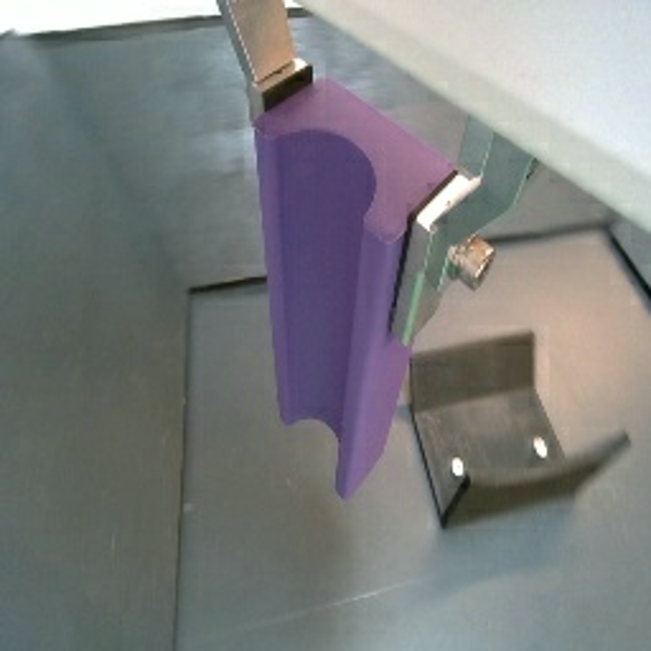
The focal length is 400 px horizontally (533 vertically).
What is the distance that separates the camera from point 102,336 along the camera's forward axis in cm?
32.1

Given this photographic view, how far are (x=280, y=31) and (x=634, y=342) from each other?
43.9cm

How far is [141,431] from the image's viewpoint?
1.038 ft

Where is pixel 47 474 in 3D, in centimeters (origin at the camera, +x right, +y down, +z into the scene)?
(-17.3, 7.0, 25.2)

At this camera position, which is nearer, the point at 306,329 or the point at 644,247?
the point at 306,329

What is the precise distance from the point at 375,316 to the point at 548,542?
0.915 ft

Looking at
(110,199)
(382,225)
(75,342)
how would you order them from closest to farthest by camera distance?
(382,225) < (75,342) < (110,199)

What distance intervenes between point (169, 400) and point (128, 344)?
50mm

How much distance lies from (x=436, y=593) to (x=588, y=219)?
390mm

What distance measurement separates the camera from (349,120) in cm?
13.4

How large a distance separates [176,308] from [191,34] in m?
0.210

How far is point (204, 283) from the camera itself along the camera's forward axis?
425 millimetres

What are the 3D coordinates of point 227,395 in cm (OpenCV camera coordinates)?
(-8.5, 4.7, 37.4)

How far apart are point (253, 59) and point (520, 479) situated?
26.3cm

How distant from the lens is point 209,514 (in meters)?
0.323

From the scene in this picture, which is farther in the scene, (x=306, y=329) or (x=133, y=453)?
(x=133, y=453)

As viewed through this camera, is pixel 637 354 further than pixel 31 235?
Yes

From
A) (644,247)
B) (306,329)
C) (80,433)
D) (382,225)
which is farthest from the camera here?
(644,247)

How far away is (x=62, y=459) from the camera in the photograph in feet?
0.862

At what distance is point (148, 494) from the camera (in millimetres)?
301

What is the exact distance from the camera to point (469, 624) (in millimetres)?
287

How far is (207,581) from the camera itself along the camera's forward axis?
30.0 centimetres

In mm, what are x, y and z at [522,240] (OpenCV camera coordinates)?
(244, -79, 472)
